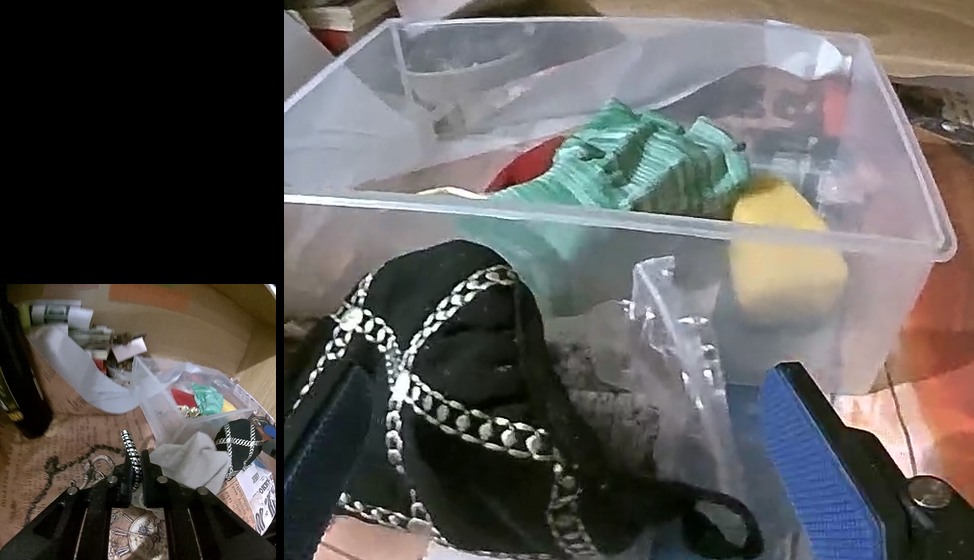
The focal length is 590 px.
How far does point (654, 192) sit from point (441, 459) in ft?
0.404

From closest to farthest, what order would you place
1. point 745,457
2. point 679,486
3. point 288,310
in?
point 679,486
point 745,457
point 288,310

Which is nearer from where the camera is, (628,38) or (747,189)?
(747,189)

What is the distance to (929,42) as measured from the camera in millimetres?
322

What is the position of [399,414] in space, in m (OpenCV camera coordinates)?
(-0.052, 0.032, 0.127)

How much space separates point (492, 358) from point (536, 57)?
216 millimetres

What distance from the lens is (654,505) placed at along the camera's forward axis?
0.464 feet

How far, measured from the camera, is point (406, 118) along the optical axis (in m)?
0.309

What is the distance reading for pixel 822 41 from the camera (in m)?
0.259

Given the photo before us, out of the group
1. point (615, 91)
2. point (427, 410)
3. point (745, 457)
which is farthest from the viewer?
point (615, 91)

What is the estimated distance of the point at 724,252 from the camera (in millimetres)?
158

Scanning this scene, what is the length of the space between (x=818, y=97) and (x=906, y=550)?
0.257 metres

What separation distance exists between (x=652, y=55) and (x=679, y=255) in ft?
0.527

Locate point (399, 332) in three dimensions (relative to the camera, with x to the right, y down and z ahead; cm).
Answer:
(-5.5, 1.3, 13.5)

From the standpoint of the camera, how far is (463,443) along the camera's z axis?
0.403 feet

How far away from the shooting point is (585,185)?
8.30 inches

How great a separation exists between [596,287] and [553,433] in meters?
0.063

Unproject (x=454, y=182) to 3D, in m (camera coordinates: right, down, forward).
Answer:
(-0.092, -0.051, 0.302)

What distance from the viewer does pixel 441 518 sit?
0.434ft

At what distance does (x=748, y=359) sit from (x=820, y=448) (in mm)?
101

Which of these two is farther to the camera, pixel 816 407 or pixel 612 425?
pixel 612 425

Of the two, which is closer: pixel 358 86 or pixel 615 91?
pixel 358 86

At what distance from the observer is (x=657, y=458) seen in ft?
0.483
